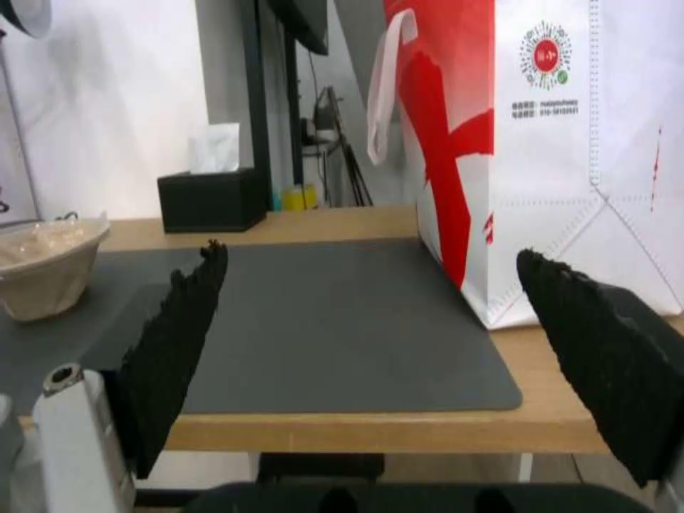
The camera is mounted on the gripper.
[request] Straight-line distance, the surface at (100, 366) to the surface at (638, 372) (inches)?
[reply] approximately 4.6in
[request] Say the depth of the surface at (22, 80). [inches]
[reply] approximately 36.3in
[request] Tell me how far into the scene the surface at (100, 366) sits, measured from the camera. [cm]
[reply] approximately 7.0cm
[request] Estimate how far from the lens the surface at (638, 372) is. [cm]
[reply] approximately 7.7cm
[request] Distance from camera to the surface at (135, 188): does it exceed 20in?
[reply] yes
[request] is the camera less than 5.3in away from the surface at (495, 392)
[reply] no
